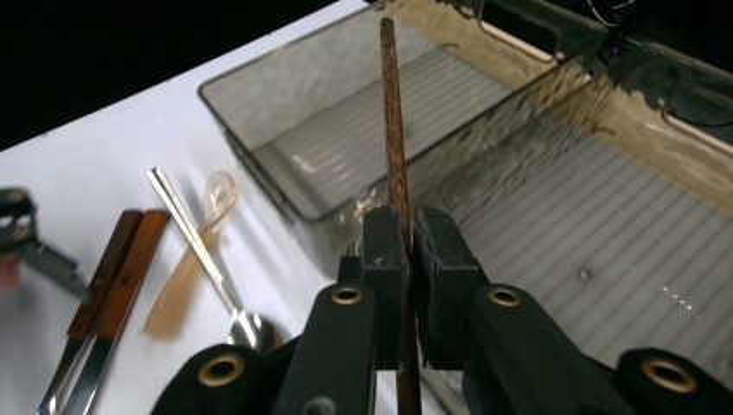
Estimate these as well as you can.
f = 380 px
Query: Tell me the distance from the camera to point (x=248, y=44). In cm, please. Return JSON.
Result: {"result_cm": 43.0}
Query: Depth to point (x=87, y=268), please. In cm, please. Return JSON.
Result: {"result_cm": 27.7}
Query: Estimate depth: point (x=583, y=31). In cm, please. Return JSON.
Result: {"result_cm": 28.1}
Query: I want the one farther from the camera, point (x=497, y=73) or point (x=280, y=92). Return JSON.
Result: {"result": "point (x=497, y=73)"}
Query: How long would a straight line from point (x=87, y=268) to point (x=497, y=73) be (cm)? Return JSON.
Result: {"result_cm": 38.3}
Query: Estimate depth: point (x=318, y=149). In cm, please. Return JSON.
Result: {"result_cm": 32.3}
Query: What's the straight distance from point (x=602, y=355) over to point (x=318, y=149) (cm)? Return JSON.
Result: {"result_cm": 24.7}
Query: At what distance from the camera does point (x=602, y=355) appear (cm)? Return JSON.
Result: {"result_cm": 21.2}
